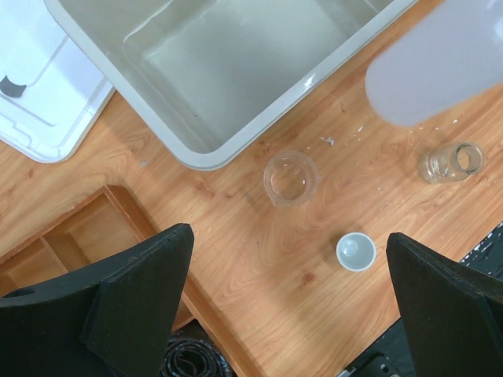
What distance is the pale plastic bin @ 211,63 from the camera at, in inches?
16.5in
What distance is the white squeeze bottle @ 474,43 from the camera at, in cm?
17.3cm
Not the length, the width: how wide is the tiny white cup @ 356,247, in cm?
4.5cm
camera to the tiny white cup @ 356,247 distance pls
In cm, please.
40.2cm
